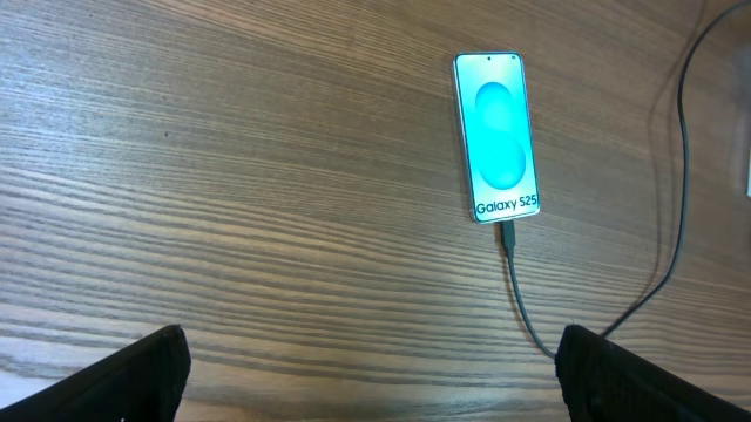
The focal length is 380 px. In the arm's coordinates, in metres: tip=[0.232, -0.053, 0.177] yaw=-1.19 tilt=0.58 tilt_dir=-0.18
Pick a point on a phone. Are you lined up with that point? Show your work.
Phone: at (488, 72)
Going straight down, the gripper lands at: (287, 264)
Offset right in the image ~ 0.167 m
Offset up in the image ~ 0.162 m
Image right, in the arm's axes = (cos(yaw), sin(yaw)) = (cos(-1.19), sin(-1.19)) = (0.372, -0.928)
Image up, in the arm's axes = (-sin(yaw), cos(yaw)) = (0.928, 0.372)
Move = offset right * image right + offset up * image up = 0.167 * (0.372, -0.928) + 0.162 * (0.928, 0.372) = (0.212, -0.095) m
New position = tip + move = (0.232, -0.053) + (0.212, -0.095) = (0.444, -0.148) m
Distance to move = sqrt(0.212**2 + (-0.095)**2) = 0.232 m
Lined up (within 0.02 m)? 0.232 >= 0.02, so no
